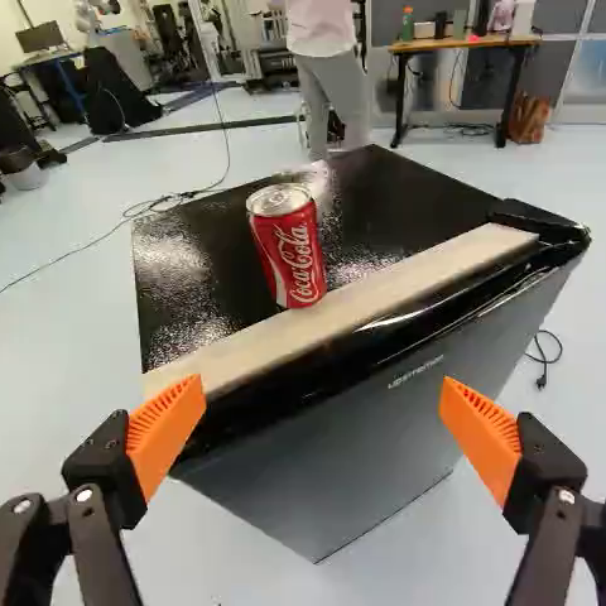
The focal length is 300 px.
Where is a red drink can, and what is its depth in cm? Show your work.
Pixel: (296, 261)
Endpoints: (278, 185), (300, 306)
Apparent span = √((300 - 278)² + (306 - 185)²) = 123 px
Actual span ≈ 11.3 cm
Distance = focal length · actual span / apparent span = 300 · 11.3 / 123 = 27.6 cm
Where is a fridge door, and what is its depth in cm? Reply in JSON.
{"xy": [350, 442], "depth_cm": 34.9}
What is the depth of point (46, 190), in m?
2.999
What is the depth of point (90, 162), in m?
3.461
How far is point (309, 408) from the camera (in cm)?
26.3
